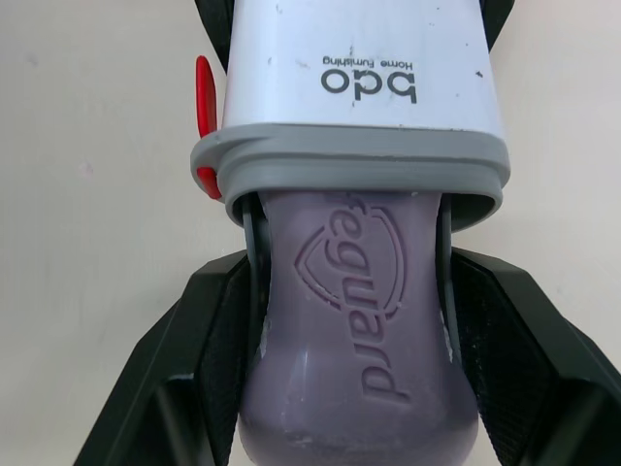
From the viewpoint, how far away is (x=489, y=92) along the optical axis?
0.272 feet

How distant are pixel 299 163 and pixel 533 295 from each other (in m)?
0.050

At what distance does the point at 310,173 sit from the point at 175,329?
3.8 cm

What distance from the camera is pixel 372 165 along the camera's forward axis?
73 mm

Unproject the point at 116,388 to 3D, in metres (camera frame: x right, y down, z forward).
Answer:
(-0.031, 0.024, 0.059)

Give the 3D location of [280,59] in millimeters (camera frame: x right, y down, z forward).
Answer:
(-7, -37, 80)

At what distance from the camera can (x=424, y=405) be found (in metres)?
0.072

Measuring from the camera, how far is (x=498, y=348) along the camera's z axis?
6.9cm

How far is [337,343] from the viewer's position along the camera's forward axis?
7.3cm

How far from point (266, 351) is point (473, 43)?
0.273 ft

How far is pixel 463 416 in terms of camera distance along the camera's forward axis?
76mm

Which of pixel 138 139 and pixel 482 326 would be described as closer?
pixel 482 326

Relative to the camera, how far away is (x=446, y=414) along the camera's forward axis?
0.242 ft

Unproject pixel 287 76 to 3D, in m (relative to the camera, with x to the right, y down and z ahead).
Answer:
(-0.005, -0.033, 0.078)

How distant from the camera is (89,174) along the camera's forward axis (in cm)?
11.9

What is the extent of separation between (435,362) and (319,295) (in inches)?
1.06

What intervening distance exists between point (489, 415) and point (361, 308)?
33 millimetres

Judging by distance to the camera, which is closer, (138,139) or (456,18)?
(456,18)

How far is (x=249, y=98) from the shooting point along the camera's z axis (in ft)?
0.257

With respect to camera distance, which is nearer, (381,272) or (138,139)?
(381,272)
